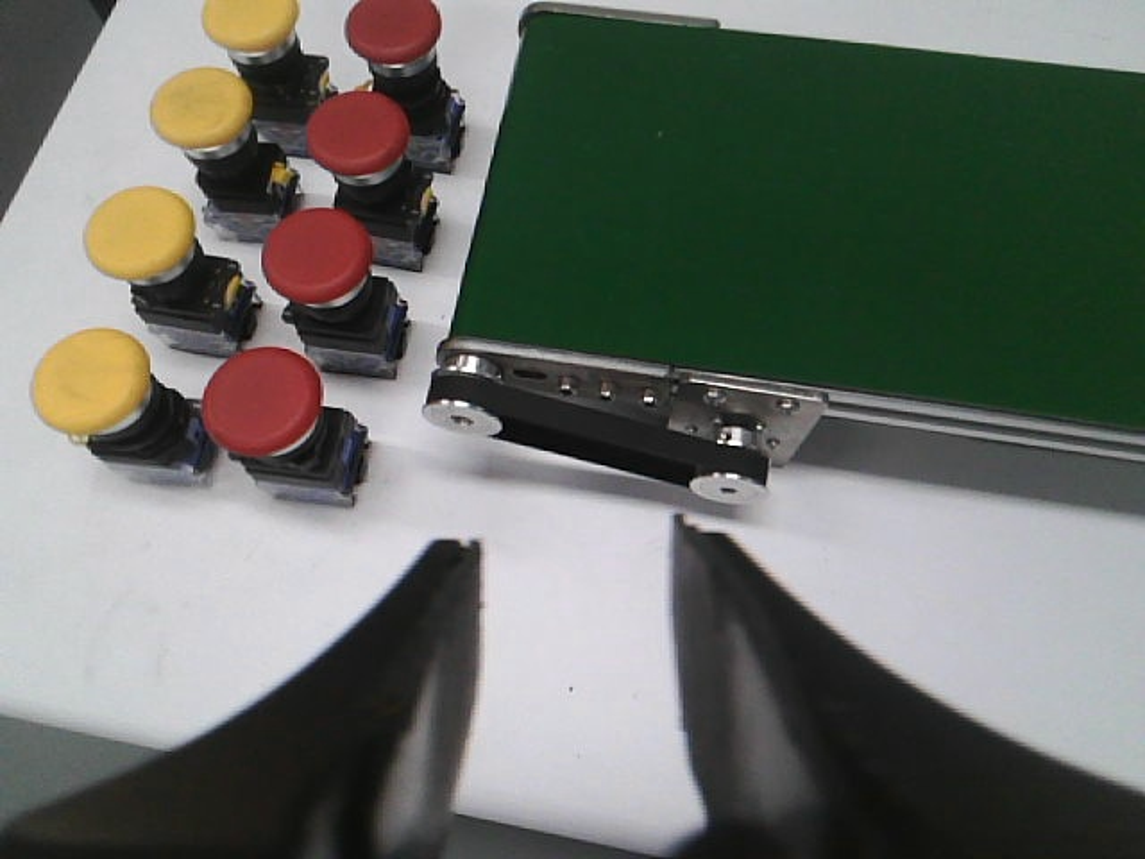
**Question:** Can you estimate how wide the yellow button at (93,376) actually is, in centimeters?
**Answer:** 3.7 centimeters

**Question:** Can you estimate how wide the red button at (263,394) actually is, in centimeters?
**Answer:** 3.8 centimeters

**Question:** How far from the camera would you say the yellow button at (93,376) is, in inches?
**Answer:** 11.4 inches

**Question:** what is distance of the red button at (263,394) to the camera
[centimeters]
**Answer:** 28.5 centimeters

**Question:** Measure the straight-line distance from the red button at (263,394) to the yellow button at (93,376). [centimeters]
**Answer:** 5.7 centimeters

